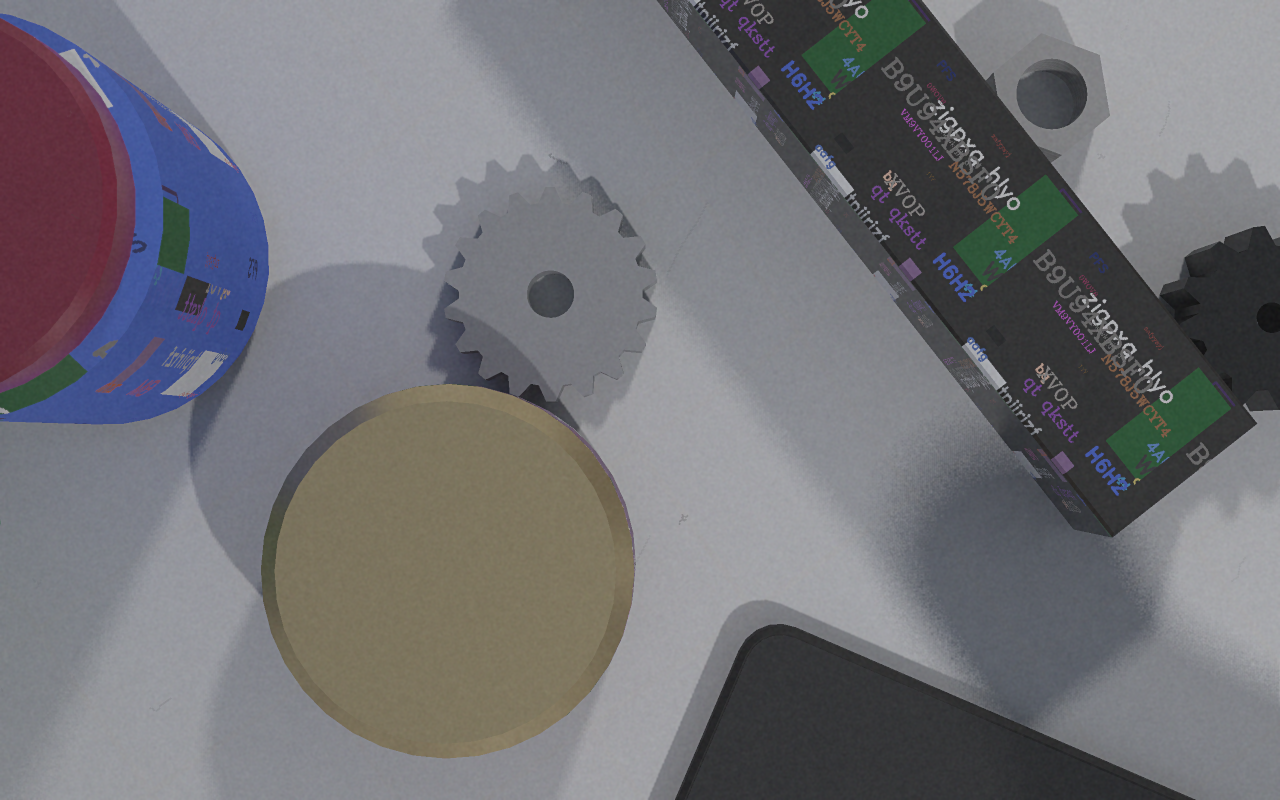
Camera distance of the nut near [1075, 76]?
Answer: 16.3 inches
How far into the scene is the can near [448, 570], counting from the camera?
Answer: 15.2 inches
Camera distance of the surface at [424, 20]?
Answer: 16.8 inches
